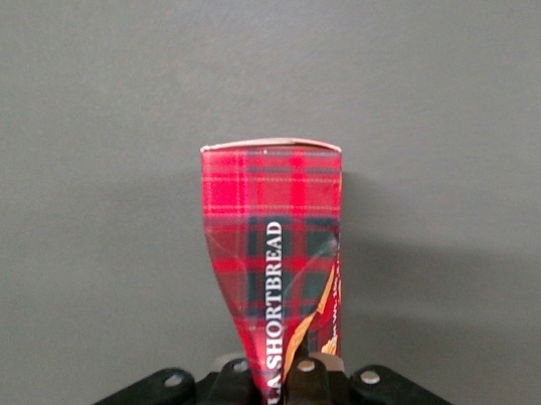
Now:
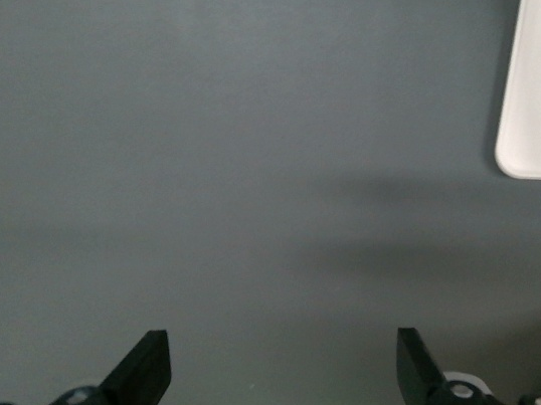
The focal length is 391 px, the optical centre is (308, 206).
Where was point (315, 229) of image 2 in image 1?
[388, 349]
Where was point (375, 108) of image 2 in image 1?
[511, 134]
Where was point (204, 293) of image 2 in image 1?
out of view
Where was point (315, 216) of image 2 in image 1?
[390, 325]
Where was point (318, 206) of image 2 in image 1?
[397, 307]
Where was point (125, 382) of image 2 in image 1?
on the gripper
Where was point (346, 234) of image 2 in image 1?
[445, 361]
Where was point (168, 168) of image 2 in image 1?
[126, 225]
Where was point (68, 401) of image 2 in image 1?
on the gripper
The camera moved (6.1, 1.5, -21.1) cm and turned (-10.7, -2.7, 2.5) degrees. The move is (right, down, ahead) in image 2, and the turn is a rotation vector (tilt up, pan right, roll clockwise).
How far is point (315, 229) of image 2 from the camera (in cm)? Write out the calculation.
Same point in image 1: (388, 349)
Lens distortion: small
With the camera's turn undone = (388, 349) rotated by (10.7, 2.7, -2.5) degrees = (408, 268)
Shift in x = 408 - 315 = 93 px
Pixels from centre = 408 - 308 = 100 px
Depth = (focal length * move right - pixels from centre * move ahead) / shift = (391 * 6.1 - 100 * (-21.1)) / 93 = (2385.1 - (-2110)) / 93 = 4495.1 / 93 = 48.3 cm
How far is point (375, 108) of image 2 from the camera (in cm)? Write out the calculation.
Same point in image 1: (511, 134)
Lens distortion: small
With the camera's turn undone = (511, 134) rotated by (10.7, 2.7, -2.5) degrees = (542, 41)
Shift in x = 542 - 375 = 167 px
Pixels from centre = 542 - 308 = 234 px
Depth = (focal length * move right - pixels from centre * move ahead) / shift = (391 * 6.1 - 234 * (-21.1)) / 167 = (2385.1 - (-4937.4)) / 167 = 7322.5 / 167 = 43.8 cm
